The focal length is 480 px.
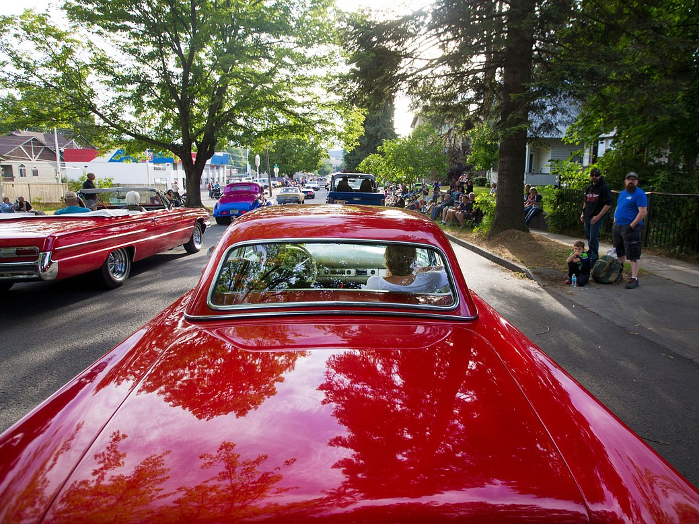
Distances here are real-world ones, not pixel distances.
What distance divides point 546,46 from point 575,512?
12.5 metres

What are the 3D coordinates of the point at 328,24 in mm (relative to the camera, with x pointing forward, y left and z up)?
(24726, 1093, 12301)

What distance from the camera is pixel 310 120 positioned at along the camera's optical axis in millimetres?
26547

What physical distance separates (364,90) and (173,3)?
1577 centimetres

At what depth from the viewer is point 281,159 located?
7852cm

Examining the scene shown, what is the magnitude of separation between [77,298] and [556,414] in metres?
7.01

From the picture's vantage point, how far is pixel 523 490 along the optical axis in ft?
4.23

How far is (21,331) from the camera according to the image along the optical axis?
5404 millimetres

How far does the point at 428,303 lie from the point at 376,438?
1340 mm

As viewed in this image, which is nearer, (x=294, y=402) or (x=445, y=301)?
(x=294, y=402)

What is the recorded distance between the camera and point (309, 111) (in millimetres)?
26545

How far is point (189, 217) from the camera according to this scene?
414 inches

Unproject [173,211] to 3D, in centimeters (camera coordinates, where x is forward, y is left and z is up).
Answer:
(995, 371, 106)

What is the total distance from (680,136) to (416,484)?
1399 centimetres

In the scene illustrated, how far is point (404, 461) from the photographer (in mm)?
1341

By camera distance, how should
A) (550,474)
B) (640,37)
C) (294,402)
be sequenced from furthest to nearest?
(640,37)
(294,402)
(550,474)

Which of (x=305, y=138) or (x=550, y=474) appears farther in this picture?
(x=305, y=138)

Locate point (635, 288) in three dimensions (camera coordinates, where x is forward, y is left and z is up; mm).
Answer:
(8104, -4735, -446)

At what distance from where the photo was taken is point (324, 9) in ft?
81.4

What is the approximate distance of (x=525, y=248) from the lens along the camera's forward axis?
11.4m

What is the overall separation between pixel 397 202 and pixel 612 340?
610 inches

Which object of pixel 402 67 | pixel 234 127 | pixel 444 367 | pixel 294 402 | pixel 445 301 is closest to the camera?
pixel 294 402

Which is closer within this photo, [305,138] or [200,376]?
[200,376]
